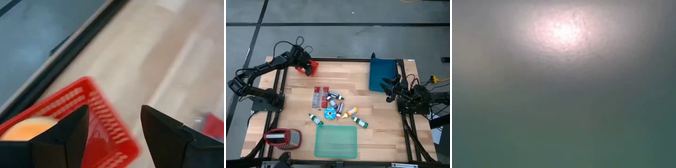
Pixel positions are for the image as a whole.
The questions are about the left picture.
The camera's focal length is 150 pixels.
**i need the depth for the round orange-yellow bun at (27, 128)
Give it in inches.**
6.3 in.

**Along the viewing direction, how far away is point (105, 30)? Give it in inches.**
11.8 in.

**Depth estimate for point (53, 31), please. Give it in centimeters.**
126.4 cm.

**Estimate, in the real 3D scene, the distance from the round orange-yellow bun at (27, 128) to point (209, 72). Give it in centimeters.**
30.8 cm.

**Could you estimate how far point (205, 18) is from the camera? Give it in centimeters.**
34.1 cm.

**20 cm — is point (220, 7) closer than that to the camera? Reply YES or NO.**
NO.

